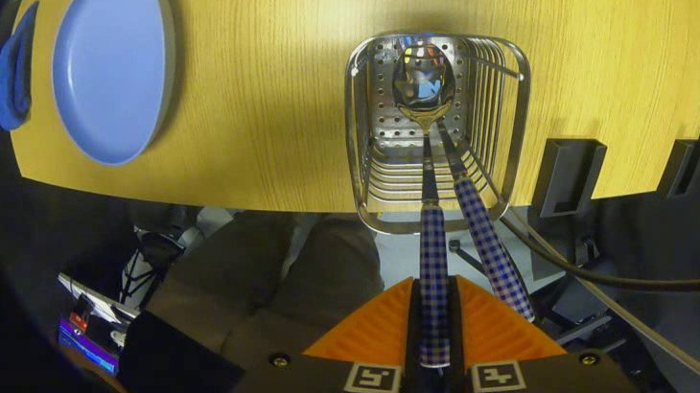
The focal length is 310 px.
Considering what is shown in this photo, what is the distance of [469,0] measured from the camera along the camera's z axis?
159 mm

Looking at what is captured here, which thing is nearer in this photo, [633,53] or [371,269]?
[633,53]

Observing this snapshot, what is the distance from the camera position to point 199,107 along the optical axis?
0.24 m

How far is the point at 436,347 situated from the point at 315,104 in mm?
194

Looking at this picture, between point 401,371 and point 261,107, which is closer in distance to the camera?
point 401,371

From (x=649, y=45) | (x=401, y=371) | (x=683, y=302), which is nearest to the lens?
(x=401, y=371)

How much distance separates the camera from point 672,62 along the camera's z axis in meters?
0.14

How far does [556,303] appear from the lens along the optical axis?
2.065 feet

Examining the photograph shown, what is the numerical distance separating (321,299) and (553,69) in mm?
432

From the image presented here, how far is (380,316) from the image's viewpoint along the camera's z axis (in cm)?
10.8

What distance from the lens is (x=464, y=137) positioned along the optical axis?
22.0cm

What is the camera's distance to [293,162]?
25.6 cm

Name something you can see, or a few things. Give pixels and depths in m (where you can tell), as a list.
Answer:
- fork [487, 239]: 0.127 m
- wire cutlery holder [437, 127]
- blue plate [112, 63]
- spoon [424, 84]

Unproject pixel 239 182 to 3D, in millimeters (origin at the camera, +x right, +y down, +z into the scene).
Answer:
(-102, -12, 276)

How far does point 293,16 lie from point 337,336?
215 mm

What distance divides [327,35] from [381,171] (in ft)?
0.41

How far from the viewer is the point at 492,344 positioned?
0.08 metres

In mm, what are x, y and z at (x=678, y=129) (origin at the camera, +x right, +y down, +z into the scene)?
(321, -67, 177)
